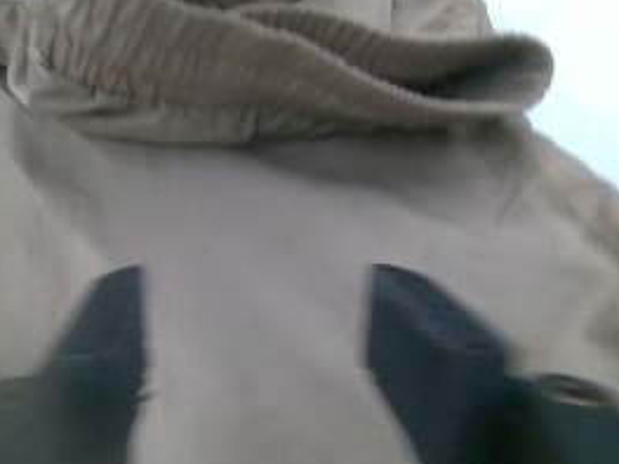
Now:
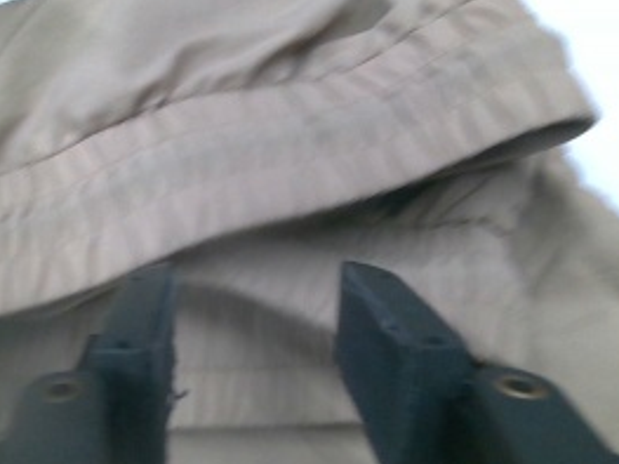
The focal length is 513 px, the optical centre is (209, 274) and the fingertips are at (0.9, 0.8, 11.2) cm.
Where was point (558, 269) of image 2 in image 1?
[518, 199]
